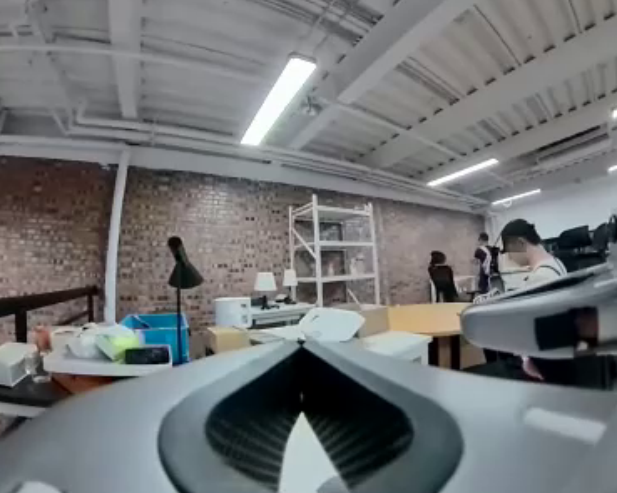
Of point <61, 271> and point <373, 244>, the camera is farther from point <373, 244>.
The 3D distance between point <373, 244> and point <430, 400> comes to 3.18 m.
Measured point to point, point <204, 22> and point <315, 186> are 2.52 m apart.
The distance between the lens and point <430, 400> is 0.07 m.
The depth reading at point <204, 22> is 1.37 m.
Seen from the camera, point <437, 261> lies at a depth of 3.18 m.
